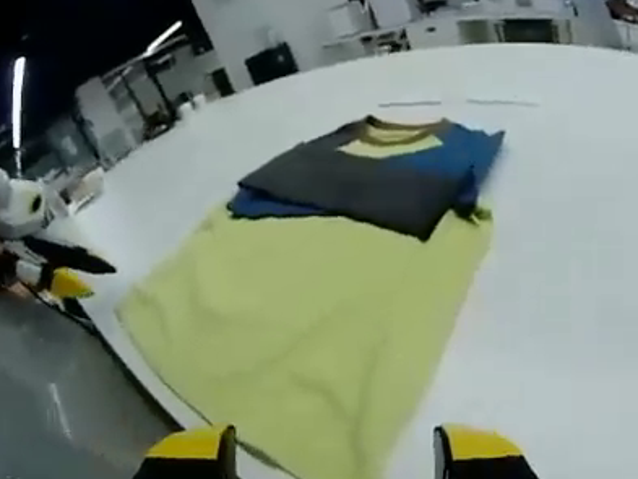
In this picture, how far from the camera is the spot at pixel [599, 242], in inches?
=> about 7.8 inches
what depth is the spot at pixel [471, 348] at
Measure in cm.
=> about 18.3 centimetres
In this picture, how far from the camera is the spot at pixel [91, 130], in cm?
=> about 464.0 centimetres
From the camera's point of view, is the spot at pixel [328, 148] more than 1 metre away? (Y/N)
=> N
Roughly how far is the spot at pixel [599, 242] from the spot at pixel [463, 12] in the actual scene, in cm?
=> about 266.7 centimetres
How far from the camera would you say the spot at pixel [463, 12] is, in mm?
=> about 2022 millimetres
